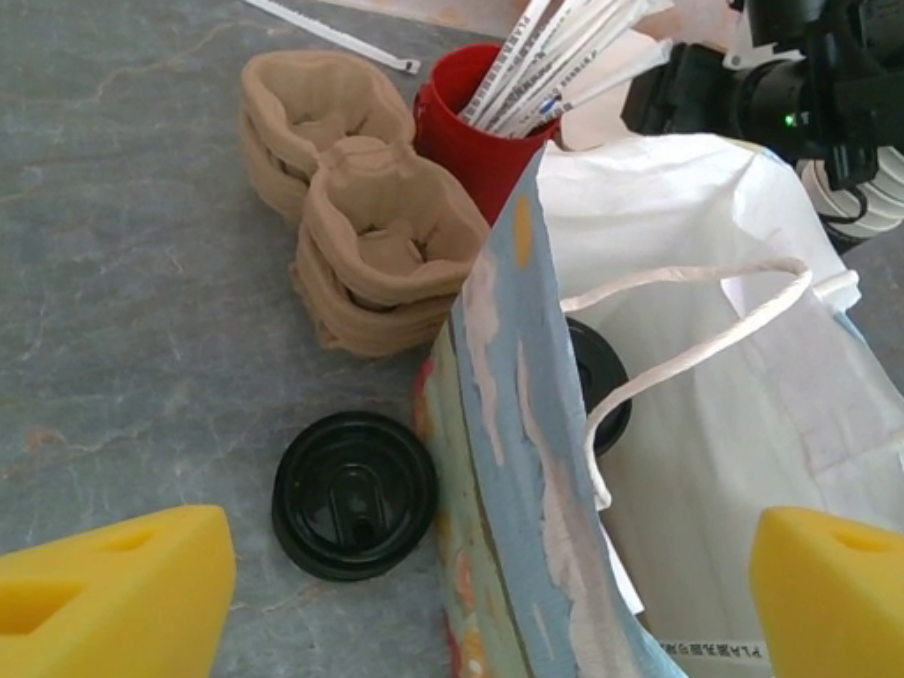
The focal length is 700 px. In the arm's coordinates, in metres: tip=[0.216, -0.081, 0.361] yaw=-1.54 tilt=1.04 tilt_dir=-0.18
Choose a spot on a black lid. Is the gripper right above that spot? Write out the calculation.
Black lid: at (355, 479)
Where the gripper would land: (292, 665)
Error right in the picture ≈ 0.020 m
Error up in the picture ≈ 0.093 m
Picture right, in the arm's axes = (cos(yaw), sin(yaw)) = (cos(-1.54), sin(-1.54)) = (0.031, -1.000)
Picture up, in the arm's axes = (-sin(yaw), cos(yaw)) = (1.000, 0.031)
Move = error right × picture right + error up × picture up = 0.020 × (0.031, -1.000) + 0.093 × (1.000, 0.031) = (0.094, -0.017) m
Target = tip + move = (0.216, -0.081) + (0.094, -0.017) = (0.310, -0.098) m
Distance to move = √(0.094² + (-0.017)²) = 0.096 m
Lined up (within 0.02 m)? 0.096 ≥ 0.02, so no
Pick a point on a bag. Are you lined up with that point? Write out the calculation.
Bag: at (767, 408)
Where the gripper would land: (292, 665)
Error right in the picture ≈ 0.180 m
Error up in the picture ≈ 0.094 m
Picture right, in the arm's axes = (cos(yaw), sin(yaw)) = (cos(-1.54), sin(-1.54)) = (0.031, -1.000)
Picture up, in the arm's axes = (-sin(yaw), cos(yaw)) = (1.000, 0.031)
Move = error right × picture right + error up × picture up = 0.180 × (0.031, -1.000) + 0.094 × (1.000, 0.031) = (0.100, -0.177) m
Target = tip + move = (0.216, -0.081) + (0.100, -0.177) = (0.316, -0.258) m
Distance to move = √(0.100² + (-0.177)²) = 0.203 m
Lined up (within 0.02 m)? 0.203 ≥ 0.02, so no
